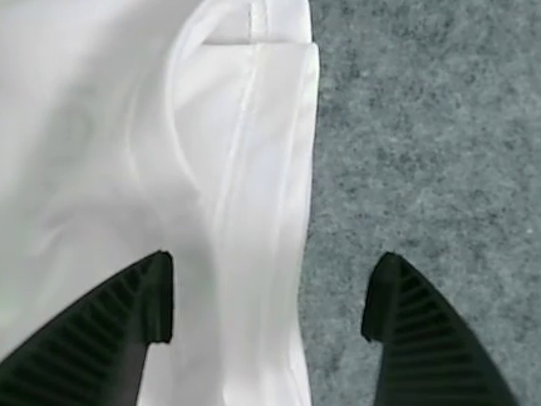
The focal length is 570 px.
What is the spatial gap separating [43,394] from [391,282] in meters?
0.066

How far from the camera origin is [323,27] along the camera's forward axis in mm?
166

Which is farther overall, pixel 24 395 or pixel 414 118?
pixel 414 118

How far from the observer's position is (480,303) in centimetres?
16.6

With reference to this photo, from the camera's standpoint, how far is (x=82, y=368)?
0.308ft

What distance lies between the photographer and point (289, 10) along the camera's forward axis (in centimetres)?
16.4

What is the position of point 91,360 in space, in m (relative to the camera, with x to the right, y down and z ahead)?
(-0.030, 0.026, 0.096)

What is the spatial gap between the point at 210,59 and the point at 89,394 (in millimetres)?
101

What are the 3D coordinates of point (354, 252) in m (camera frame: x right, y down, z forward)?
(0.024, 0.014, 0.164)

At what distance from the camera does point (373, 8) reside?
0.545 feet

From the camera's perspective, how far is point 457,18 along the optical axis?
6.61 inches

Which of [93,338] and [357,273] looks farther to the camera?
[357,273]

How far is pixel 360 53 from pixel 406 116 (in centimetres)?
2.2

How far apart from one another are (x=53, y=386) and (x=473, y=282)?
11.9 centimetres

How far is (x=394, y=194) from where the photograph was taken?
16.5cm

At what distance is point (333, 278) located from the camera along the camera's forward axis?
0.164 metres

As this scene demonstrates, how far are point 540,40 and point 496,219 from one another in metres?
0.053

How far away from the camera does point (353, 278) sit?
6.49 inches

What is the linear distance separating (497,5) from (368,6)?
1.48 inches

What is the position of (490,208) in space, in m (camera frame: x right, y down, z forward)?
(0.062, 0.001, 0.167)
